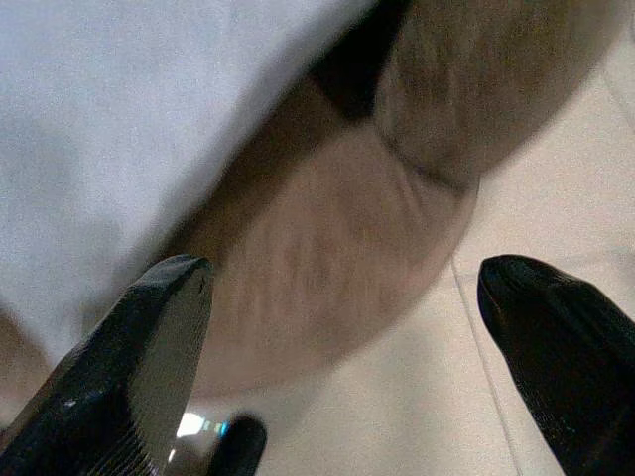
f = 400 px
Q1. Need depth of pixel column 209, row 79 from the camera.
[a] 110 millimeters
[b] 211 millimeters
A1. b

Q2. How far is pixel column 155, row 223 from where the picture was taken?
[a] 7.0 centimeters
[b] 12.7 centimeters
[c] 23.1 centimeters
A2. c

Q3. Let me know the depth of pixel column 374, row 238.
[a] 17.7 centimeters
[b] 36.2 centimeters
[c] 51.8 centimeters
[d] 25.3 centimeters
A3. b

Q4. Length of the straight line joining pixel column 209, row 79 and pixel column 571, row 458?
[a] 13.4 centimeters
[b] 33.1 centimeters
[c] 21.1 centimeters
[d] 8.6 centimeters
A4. c

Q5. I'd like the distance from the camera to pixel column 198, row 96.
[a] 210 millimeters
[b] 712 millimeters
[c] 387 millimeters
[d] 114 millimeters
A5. a

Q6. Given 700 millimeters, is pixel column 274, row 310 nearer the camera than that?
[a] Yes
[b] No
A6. a

